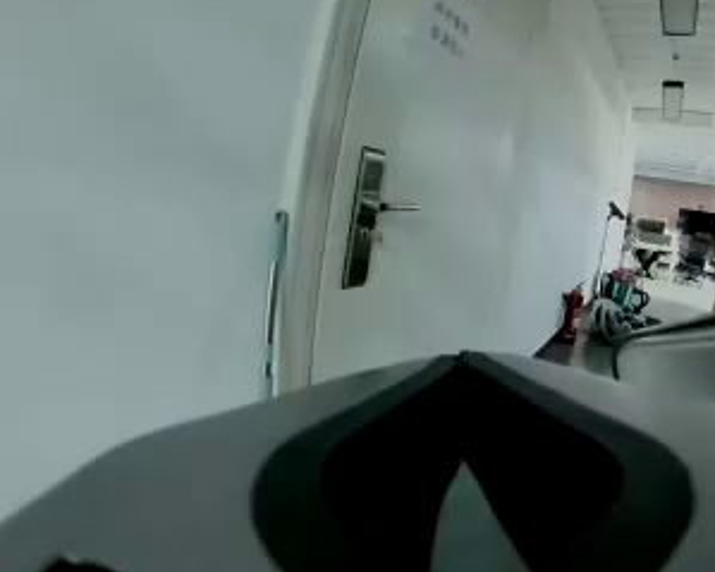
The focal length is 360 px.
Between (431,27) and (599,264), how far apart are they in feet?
11.594

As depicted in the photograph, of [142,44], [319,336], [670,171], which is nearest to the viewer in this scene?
[142,44]

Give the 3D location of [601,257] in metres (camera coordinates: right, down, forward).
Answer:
(2.632, -0.185, 3.391)

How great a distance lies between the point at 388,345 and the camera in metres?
1.088

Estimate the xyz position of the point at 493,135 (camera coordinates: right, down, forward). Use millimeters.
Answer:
(486, -540, 1165)

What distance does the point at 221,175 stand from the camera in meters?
0.611

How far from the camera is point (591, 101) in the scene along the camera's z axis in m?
2.020

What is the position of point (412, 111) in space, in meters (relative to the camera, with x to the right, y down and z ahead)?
(0.128, -0.448, 0.853)

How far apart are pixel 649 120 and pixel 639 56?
174.6 cm

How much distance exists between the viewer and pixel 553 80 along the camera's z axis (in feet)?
4.695

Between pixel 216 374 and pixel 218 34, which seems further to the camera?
pixel 216 374

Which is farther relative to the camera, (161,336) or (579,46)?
(579,46)

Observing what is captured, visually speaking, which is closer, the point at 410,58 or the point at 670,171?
the point at 410,58

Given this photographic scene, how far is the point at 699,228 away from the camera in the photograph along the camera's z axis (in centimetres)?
368.1

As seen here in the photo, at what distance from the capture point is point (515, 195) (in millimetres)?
1425

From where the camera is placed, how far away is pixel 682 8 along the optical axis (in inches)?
39.91

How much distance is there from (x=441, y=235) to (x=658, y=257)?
480.3 cm

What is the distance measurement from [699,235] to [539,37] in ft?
15.358

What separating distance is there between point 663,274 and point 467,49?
5.220 meters

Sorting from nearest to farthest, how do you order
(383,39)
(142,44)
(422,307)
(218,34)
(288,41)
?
1. (142,44)
2. (218,34)
3. (288,41)
4. (383,39)
5. (422,307)

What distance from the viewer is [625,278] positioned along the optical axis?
11.358 feet

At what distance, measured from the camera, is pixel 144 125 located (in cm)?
49.8

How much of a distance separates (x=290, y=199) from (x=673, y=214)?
5.757 meters
